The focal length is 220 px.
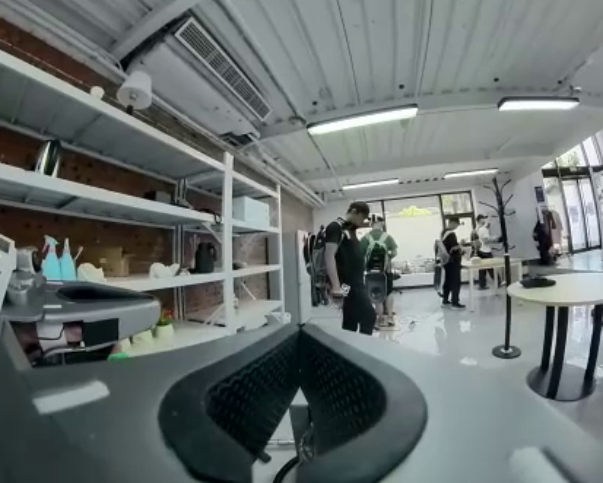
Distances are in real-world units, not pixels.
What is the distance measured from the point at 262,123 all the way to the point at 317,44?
4.293 feet

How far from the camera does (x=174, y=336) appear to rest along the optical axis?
1255 mm

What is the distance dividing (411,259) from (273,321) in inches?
156.55

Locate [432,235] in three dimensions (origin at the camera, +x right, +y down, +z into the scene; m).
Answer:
(3.101, -0.105, 4.759)

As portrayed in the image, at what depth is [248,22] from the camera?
116.4 centimetres

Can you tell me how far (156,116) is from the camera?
1570 millimetres

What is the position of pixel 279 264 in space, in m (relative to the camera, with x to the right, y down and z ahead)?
(-0.235, 0.252, 2.361)

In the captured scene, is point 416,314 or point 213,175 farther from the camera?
point 416,314

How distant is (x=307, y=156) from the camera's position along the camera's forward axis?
3.631m

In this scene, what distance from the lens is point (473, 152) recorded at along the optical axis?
317.7 centimetres

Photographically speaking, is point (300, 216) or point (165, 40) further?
point (300, 216)

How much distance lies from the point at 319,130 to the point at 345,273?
1462 millimetres

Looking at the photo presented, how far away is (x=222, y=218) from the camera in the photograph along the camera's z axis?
1.513m

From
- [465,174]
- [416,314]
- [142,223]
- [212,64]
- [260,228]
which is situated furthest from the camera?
[465,174]

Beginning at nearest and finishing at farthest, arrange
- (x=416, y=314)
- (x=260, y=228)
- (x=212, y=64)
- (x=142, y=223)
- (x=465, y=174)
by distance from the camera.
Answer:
(x=212, y=64) < (x=142, y=223) < (x=260, y=228) < (x=416, y=314) < (x=465, y=174)

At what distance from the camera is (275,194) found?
236.2 cm

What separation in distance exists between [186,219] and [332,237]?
3.633 ft

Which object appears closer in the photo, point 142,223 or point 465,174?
point 142,223

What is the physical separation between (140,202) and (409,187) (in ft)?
17.459

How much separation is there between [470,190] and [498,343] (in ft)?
13.426

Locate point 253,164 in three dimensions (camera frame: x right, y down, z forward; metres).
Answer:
(-0.657, -1.042, 2.843)

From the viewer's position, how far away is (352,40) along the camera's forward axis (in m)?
1.345

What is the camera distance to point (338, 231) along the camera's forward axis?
1808 millimetres
